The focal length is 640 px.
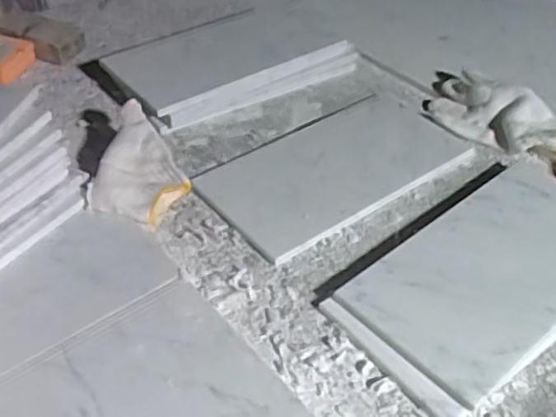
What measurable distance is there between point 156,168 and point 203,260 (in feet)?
0.420

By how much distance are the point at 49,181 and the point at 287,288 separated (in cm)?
26.5

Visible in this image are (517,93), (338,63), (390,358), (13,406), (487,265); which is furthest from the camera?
(338,63)

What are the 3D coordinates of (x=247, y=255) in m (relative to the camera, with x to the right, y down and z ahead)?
(-0.030, 0.046, 0.638)

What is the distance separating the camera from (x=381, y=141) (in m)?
0.770

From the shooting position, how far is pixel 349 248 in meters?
0.656

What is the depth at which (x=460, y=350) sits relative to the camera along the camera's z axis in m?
0.543

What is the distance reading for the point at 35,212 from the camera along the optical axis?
630mm

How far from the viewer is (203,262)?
0.630m

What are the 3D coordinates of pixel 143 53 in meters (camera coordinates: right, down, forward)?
(-0.183, -0.210, 0.865)

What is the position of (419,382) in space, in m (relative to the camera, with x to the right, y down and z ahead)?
(0.117, 0.144, 0.531)

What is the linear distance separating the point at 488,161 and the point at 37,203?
512 millimetres

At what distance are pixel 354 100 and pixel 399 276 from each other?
1.095 feet

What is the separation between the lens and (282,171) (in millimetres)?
724

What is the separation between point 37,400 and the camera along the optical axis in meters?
0.501

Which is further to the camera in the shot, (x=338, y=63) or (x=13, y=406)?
(x=338, y=63)

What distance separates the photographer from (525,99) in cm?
79.6

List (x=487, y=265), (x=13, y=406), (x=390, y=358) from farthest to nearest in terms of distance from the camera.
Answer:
(x=487, y=265)
(x=390, y=358)
(x=13, y=406)

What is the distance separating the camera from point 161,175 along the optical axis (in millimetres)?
690

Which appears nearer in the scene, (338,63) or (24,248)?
(24,248)

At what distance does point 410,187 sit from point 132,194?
306 mm

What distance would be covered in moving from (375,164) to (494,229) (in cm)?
15.6
